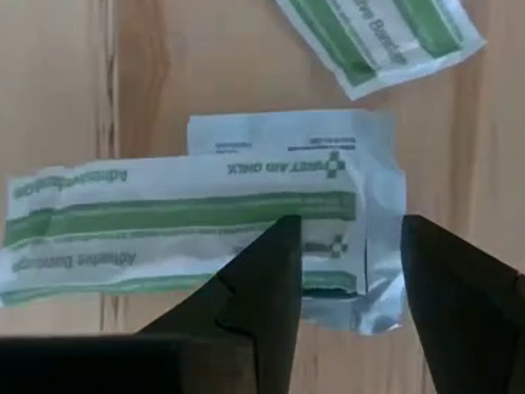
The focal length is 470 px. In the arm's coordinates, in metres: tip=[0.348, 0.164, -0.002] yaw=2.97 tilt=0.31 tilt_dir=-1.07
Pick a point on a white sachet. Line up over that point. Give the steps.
White sachet: pixel (275, 134)
Going straight down, the gripper lands at: (358, 231)
Error right in the image ≈ -0.019 m
Error up in the image ≈ 0.022 m
Image right, in the arm's axes = (cos(yaw), sin(yaw)) = (cos(2.97), sin(2.97)) = (-0.985, 0.171)
Image up, in the arm's axes = (-sin(yaw), cos(yaw)) = (-0.171, -0.985)
Move = error right × image right + error up × image up = -0.019 × (-0.985, 0.171) + 0.022 × (-0.171, -0.985) = (0.015, -0.025) m
New position = tip + move = (0.348, 0.164) + (0.015, -0.025) = (0.363, 0.139) m
Distance to move = √(0.015² + (-0.025)²) = 0.029 m
Lined up to begin with (within 0.02 m)? 0.029 ≥ 0.02, so no
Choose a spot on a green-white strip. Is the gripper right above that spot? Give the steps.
Green-white strip: pixel (176, 220)
Going straight down, the gripper lands at: (358, 231)
Error right in the image ≈ -0.043 m
Error up in the image ≈ 0.002 m
Image right, in the arm's axes = (cos(yaw), sin(yaw)) = (cos(2.97), sin(2.97)) = (-0.985, 0.171)
Image up, in the arm's axes = (-sin(yaw), cos(yaw)) = (-0.171, -0.985)
Move = error right × image right + error up × image up = -0.043 × (-0.985, 0.171) + 0.002 × (-0.171, -0.985) = (0.042, -0.009) m
New position = tip + move = (0.348, 0.164) + (0.042, -0.009) = (0.390, 0.155) m
Distance to move = √(0.042² + (-0.009)²) = 0.043 m
Lined up (within 0.02 m)? 0.043 ≥ 0.02, so no
